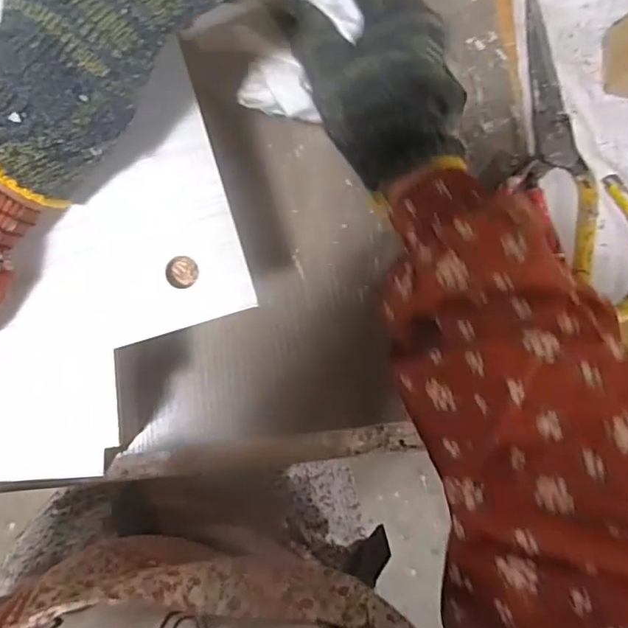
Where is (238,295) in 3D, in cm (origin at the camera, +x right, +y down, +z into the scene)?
(-3.5, -0.9, 23.9)

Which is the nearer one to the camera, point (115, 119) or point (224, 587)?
point (115, 119)

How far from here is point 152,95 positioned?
0.23 m

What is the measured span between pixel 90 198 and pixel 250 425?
0.633ft

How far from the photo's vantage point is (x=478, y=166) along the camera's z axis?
1.270 feet

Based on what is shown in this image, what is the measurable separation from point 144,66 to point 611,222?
349mm

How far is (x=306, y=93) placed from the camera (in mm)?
285

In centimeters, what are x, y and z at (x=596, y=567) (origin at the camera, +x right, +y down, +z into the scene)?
(9.4, 8.4, 22.4)

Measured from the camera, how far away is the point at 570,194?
39.5 cm

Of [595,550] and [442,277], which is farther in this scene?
[442,277]

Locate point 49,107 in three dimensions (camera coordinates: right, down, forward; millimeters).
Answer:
(-88, -68, 159)

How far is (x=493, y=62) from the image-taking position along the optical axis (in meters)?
0.39

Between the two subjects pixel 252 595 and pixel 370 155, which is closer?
pixel 252 595

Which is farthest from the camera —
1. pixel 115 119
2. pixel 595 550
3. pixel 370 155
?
pixel 370 155

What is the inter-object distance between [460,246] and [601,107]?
236 mm

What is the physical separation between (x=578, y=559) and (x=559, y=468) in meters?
0.04

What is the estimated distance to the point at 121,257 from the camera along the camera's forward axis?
228 mm

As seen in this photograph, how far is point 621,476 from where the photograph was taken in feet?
0.81

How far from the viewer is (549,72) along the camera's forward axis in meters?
0.39

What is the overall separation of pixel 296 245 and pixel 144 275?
0.15 m

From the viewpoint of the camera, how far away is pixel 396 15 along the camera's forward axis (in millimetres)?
257

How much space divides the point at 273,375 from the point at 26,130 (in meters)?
0.23

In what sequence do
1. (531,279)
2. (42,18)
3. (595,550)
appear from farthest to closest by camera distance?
(531,279), (595,550), (42,18)
